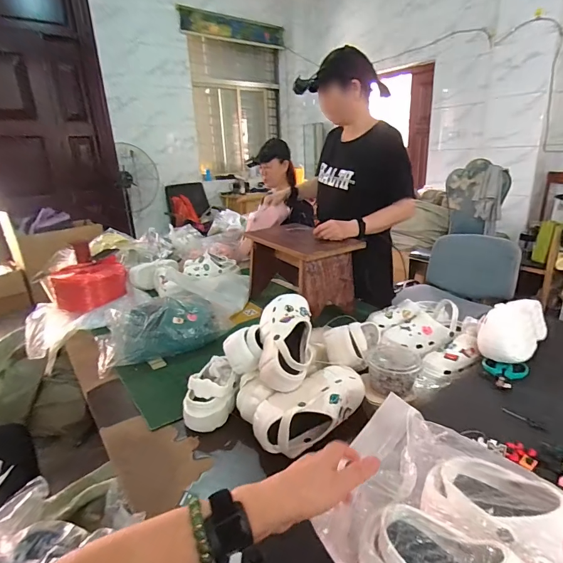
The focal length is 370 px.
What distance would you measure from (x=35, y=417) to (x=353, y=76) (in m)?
1.78

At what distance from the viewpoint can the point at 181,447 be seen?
0.75 metres

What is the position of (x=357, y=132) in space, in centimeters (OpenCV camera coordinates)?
(26.9, -52.9, 131.3)

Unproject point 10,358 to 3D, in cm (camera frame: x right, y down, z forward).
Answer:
(-116.4, 33.0, 158.9)

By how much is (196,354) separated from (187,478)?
42.3cm

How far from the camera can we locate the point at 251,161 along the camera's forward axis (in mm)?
2023

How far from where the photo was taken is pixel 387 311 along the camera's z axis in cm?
112.9

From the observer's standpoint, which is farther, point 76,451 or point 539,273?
point 539,273

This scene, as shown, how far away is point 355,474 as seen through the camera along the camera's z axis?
1.270ft

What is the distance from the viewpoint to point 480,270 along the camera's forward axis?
197.9 cm

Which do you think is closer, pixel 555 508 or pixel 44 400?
pixel 555 508

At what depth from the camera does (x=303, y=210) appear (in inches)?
67.98

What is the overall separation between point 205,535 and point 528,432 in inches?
22.20

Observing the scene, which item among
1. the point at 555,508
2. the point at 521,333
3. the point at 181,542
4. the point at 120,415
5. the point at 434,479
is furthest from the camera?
the point at 120,415

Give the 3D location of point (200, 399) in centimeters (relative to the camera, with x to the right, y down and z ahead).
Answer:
(-17.2, 25.1, 78.3)

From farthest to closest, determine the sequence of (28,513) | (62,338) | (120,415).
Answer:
(62,338) > (120,415) > (28,513)

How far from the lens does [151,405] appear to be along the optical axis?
0.96 m

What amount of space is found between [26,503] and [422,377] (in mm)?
819

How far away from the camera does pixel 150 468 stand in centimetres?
71.1

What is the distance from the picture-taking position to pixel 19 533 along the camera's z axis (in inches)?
23.91

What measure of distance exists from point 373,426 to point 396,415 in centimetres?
4.1

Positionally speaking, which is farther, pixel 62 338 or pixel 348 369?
pixel 62 338

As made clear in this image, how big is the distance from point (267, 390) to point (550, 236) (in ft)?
7.69
